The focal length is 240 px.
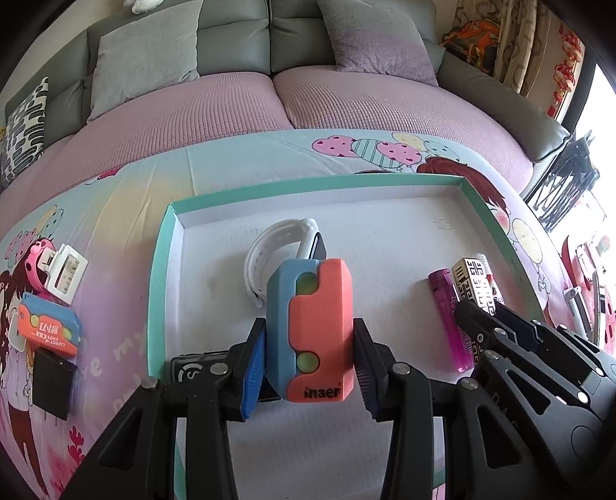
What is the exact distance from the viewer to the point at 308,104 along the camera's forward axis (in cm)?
38.7

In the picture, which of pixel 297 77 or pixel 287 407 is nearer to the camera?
pixel 287 407

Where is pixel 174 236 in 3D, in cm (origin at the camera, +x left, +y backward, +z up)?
(10.6, -16.7, 2.3)

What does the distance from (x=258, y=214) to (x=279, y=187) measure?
0.099 ft

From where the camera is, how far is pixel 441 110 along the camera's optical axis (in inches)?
16.23

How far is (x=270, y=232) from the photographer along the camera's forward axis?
0.521 ft

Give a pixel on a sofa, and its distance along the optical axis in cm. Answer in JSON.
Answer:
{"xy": [231, 104], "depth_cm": 36.1}

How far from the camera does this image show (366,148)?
26.4 centimetres

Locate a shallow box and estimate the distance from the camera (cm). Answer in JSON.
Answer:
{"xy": [162, 250], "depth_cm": 14.6}

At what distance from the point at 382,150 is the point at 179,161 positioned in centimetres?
25.4

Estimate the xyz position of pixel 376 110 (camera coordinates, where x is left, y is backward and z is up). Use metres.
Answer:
(-0.131, -0.364, 0.290)

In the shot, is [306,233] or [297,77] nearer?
[306,233]

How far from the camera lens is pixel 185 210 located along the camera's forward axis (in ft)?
0.560

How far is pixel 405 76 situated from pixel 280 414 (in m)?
0.907

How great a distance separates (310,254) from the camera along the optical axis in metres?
0.138

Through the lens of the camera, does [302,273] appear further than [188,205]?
No

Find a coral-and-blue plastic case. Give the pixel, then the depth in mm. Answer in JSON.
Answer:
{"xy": [312, 331], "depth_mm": 103}

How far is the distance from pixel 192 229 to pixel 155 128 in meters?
0.310

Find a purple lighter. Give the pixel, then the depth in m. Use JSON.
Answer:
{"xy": [451, 319], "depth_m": 0.144}

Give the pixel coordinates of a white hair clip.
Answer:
(66, 273)

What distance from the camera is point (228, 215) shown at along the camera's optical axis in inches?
7.33

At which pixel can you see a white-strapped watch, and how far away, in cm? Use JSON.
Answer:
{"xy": [270, 246], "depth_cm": 16.4}

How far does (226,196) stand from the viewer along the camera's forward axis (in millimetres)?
172
